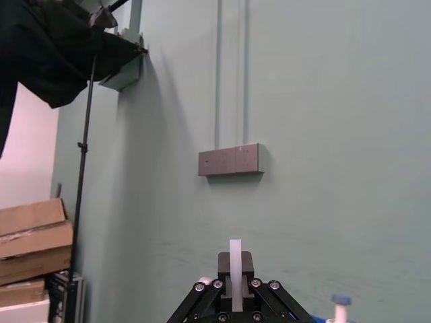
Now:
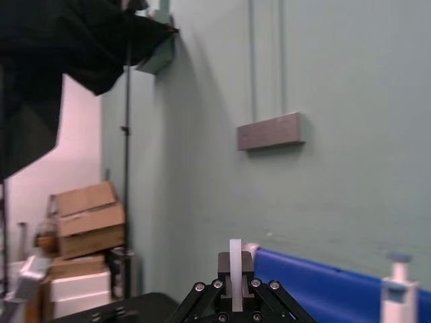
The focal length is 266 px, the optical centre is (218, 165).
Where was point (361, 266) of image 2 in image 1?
[311, 296]
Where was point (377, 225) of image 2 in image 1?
[327, 257]
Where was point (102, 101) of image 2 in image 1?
[60, 113]
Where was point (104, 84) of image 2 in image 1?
[64, 97]
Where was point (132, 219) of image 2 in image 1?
[82, 240]
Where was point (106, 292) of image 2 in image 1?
[45, 322]
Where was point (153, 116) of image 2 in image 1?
[114, 133]
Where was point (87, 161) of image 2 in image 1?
[37, 175]
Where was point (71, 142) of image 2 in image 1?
[19, 154]
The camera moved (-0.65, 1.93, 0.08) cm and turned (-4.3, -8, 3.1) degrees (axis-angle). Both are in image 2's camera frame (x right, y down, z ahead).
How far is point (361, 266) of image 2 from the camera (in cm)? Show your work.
Same point in image 1: (311, 296)
Lens distortion: small
With the camera's turn undone = (311, 296) rotated by (4.3, 8, -3.1) degrees = (358, 273)
Parallax in y = 273 - 266 = 7 px, too small to triangulate
Depth by eye ≈ 65.4 cm
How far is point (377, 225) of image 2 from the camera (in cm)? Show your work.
Same point in image 1: (327, 257)
Lens distortion: small
With the camera's turn undone = (327, 257) rotated by (4.3, 8, -3.1) degrees = (375, 234)
Parallax in y = 234 - 225 = 9 px, too small to triangulate
Depth by eye ≈ 62.7 cm
